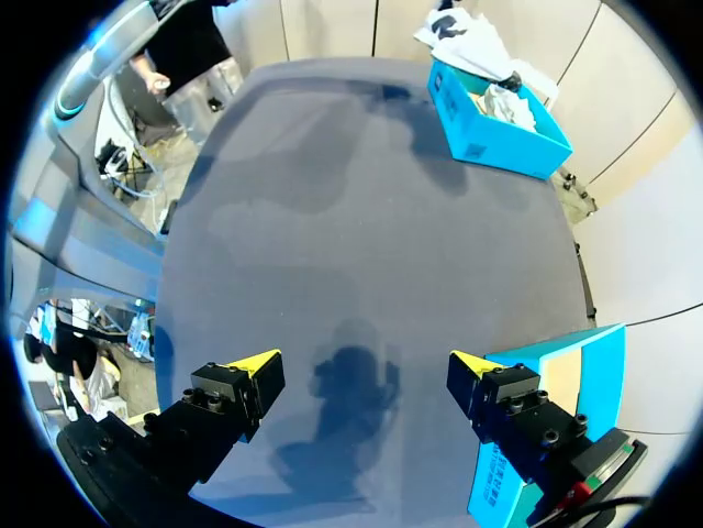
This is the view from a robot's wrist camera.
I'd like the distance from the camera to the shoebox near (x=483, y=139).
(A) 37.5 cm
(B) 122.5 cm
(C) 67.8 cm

A

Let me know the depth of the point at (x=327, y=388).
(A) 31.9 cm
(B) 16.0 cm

A

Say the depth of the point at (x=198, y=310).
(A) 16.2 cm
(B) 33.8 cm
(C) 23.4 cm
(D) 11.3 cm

B

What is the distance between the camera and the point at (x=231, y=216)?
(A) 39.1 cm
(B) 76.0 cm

A

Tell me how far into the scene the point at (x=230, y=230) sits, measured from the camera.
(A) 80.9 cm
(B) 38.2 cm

B

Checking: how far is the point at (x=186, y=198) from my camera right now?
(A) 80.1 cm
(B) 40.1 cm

B

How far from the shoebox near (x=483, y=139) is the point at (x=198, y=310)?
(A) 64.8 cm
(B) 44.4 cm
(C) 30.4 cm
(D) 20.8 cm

A

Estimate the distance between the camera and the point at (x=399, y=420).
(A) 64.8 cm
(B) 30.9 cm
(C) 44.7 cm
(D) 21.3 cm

B

